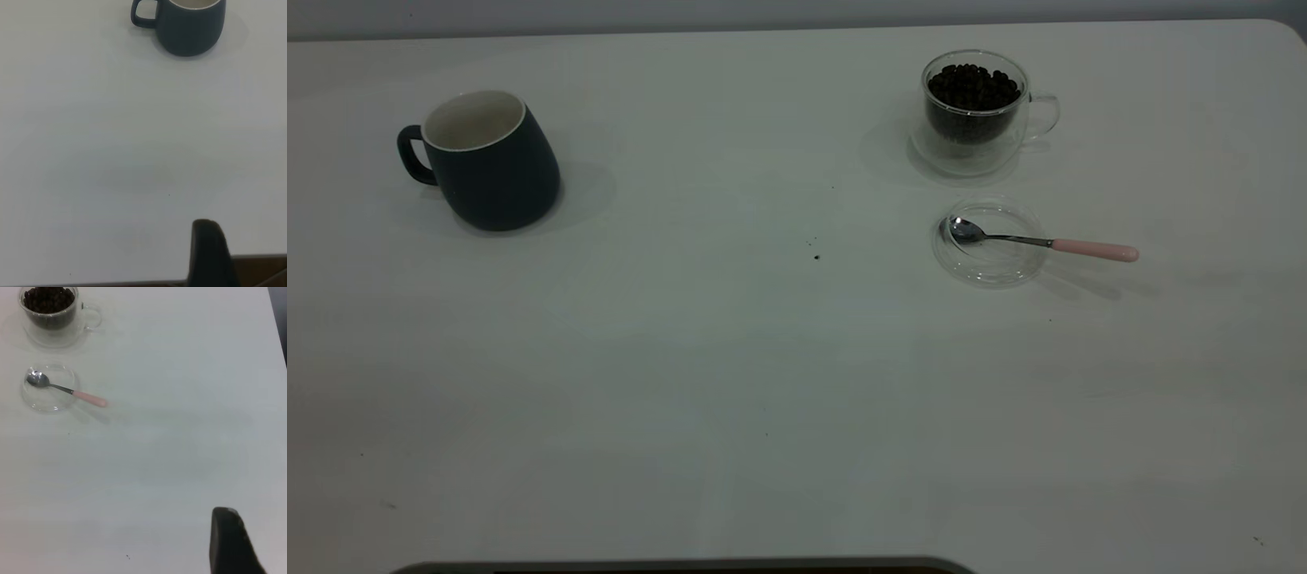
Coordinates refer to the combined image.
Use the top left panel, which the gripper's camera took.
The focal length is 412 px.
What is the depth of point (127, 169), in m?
0.503
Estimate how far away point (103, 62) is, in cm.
57.3
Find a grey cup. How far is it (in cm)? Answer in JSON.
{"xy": [189, 21], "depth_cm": 50.7}
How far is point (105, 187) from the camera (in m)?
0.492
